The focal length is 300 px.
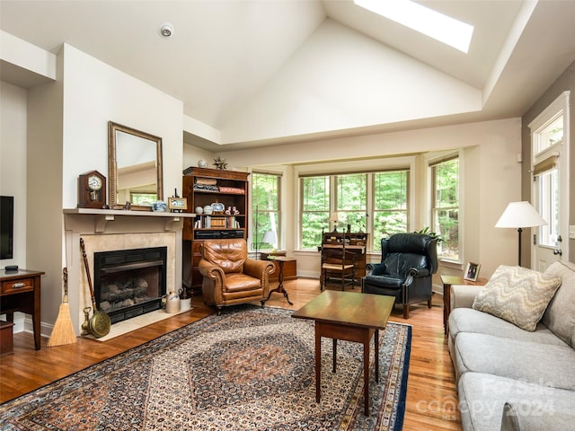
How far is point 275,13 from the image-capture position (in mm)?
3971

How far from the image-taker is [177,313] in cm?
387

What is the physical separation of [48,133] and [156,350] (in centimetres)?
246

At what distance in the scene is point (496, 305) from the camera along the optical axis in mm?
2299

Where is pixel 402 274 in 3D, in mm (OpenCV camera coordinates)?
(1663, 855, 4426)

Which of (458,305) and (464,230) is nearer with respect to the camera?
(458,305)

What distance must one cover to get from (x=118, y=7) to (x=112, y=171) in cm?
166

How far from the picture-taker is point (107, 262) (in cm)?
343

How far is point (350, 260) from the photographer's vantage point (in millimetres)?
5641

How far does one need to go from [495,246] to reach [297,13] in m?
4.10

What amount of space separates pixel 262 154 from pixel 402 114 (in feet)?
8.38

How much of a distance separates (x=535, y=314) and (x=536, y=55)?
210cm

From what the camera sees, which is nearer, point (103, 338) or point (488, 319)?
point (488, 319)

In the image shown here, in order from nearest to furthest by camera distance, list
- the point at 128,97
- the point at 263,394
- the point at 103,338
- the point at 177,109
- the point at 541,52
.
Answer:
the point at 263,394 < the point at 541,52 < the point at 103,338 < the point at 128,97 < the point at 177,109

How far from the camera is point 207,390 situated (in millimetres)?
2111

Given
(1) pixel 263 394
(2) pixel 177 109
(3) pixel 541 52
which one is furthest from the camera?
(2) pixel 177 109

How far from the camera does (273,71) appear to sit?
490 cm

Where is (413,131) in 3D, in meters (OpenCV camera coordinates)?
(1.89, -1.26, 4.56)

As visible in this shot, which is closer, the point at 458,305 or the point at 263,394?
the point at 263,394

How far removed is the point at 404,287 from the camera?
3859mm

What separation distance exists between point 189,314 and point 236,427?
231cm

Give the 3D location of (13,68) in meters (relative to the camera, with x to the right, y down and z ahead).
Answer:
(-2.58, -1.38, 2.87)

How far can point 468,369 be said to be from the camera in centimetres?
160
